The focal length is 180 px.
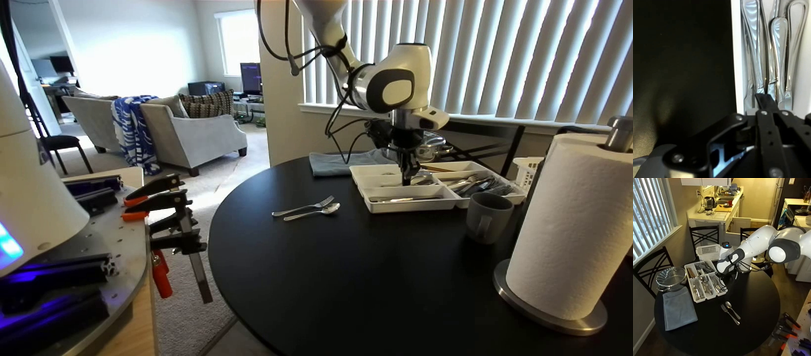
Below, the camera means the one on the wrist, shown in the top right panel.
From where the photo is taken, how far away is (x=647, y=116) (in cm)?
28.1

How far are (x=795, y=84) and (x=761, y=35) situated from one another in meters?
0.079

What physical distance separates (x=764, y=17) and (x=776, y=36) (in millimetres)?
26

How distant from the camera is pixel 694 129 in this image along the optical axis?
0.298m

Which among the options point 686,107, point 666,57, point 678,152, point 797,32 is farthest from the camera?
point 686,107

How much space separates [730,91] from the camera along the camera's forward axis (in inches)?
10.59

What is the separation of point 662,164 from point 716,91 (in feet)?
0.622

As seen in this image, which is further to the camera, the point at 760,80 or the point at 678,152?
the point at 760,80

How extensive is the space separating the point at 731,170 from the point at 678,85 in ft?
0.639

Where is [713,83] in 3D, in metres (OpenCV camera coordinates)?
(-0.012, -0.008, 0.261)

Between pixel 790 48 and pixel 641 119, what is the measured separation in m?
0.237

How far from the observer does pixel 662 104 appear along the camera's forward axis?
27.3 centimetres

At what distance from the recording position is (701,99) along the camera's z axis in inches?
10.72

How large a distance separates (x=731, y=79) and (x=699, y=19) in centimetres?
9.0

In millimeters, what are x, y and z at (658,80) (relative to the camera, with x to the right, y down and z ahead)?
(-88, -12, 254)

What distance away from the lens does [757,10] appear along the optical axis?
0.647 ft

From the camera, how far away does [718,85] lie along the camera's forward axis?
0.863 ft

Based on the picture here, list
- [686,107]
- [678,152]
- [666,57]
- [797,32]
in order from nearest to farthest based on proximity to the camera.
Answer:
[678,152], [797,32], [666,57], [686,107]

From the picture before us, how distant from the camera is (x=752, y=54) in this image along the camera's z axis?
213 millimetres

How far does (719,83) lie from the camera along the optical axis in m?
0.262

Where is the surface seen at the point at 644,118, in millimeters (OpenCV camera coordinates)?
(-117, 45, 283)

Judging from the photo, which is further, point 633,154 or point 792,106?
point 633,154

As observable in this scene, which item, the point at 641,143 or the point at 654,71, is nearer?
the point at 654,71
